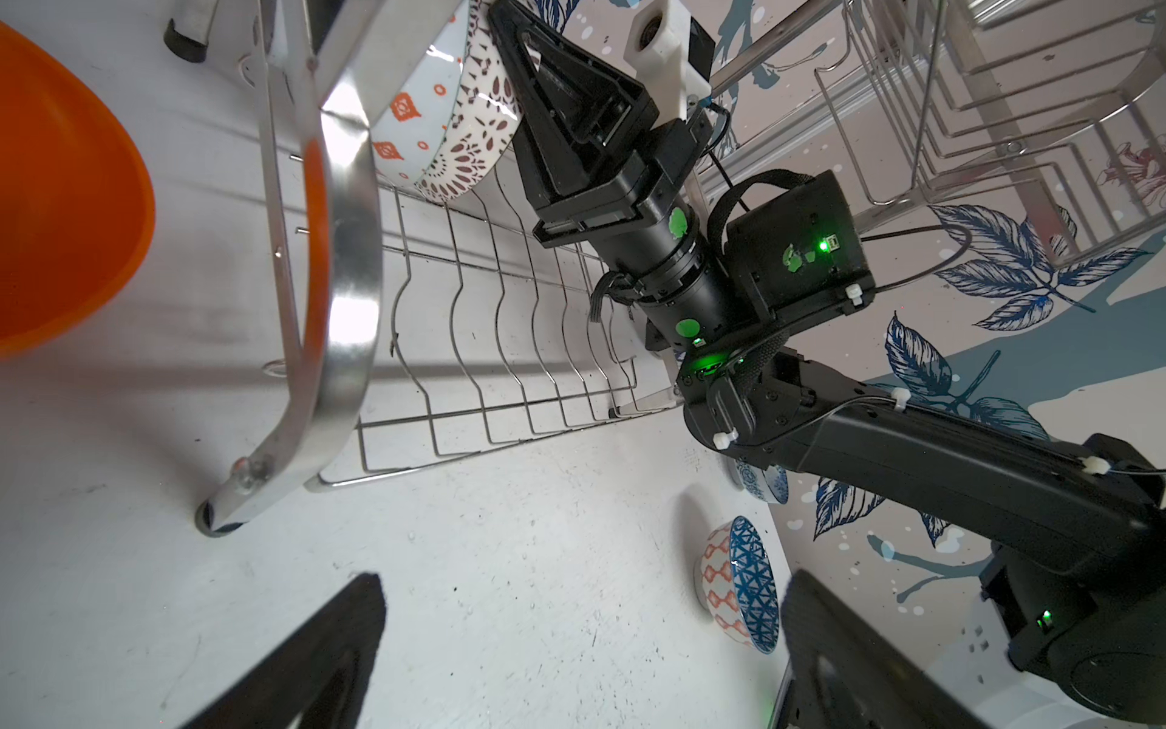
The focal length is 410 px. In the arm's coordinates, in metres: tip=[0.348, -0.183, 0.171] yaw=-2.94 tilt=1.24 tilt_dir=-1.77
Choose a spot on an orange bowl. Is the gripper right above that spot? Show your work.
Orange bowl: at (95, 206)
Where the gripper would land: (306, 623)
Offset right in the image ~ -0.120 m
Offset up in the image ~ 0.107 m
Image right, in the arm's axes = (cos(yaw), sin(yaw)) = (cos(-2.94), sin(-2.94)) = (-0.980, -0.200)
Image up, in the arm's axes = (-sin(yaw), cos(yaw)) = (0.200, -0.980)
Move = offset right * image right + offset up * image up = -0.120 * (-0.980, -0.200) + 0.107 * (0.200, -0.980) = (0.139, -0.081) m
New position = tip + move = (0.348, -0.183) + (0.139, -0.081) = (0.487, -0.264) m
Distance to move = sqrt(0.139**2 + (-0.081)**2) = 0.161 m
Lined up (within 0.02 m)? 0.161 >= 0.02, so no
